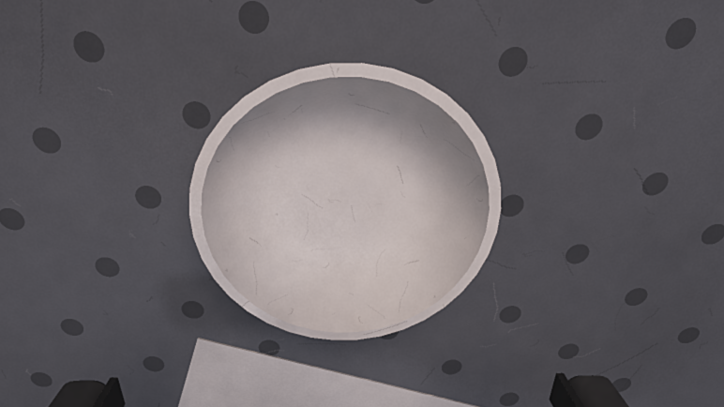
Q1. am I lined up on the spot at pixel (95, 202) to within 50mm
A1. No.

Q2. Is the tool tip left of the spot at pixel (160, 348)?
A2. No.

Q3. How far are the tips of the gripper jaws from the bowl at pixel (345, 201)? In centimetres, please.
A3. Looks like 5.2cm.

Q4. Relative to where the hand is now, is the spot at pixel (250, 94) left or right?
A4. That's left.

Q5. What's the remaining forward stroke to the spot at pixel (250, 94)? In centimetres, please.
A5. 1.9cm ahead.

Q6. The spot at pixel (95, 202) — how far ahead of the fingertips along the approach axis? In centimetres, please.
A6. 4.2cm along the approach axis.

